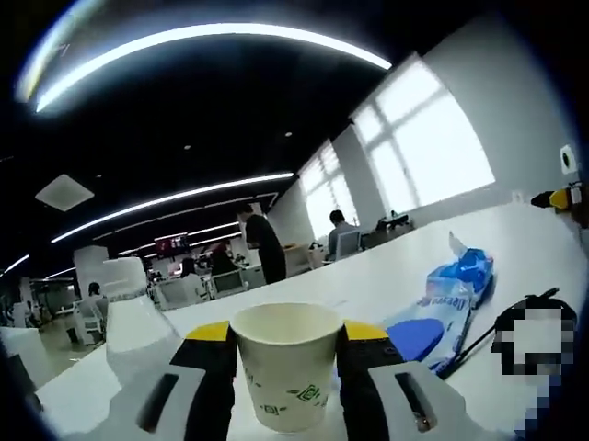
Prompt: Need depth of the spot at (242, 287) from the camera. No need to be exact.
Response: I'd say 2.68 meters.

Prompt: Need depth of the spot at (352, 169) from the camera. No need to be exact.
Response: I'd say 3.36 meters.

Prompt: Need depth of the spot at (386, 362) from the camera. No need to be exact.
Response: I'd say 0.06 meters.

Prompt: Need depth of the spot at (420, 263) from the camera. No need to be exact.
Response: I'd say 0.50 meters.

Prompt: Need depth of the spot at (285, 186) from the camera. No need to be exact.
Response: I'd say 5.76 meters.

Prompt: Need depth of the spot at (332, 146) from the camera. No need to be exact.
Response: I'd say 3.68 meters.

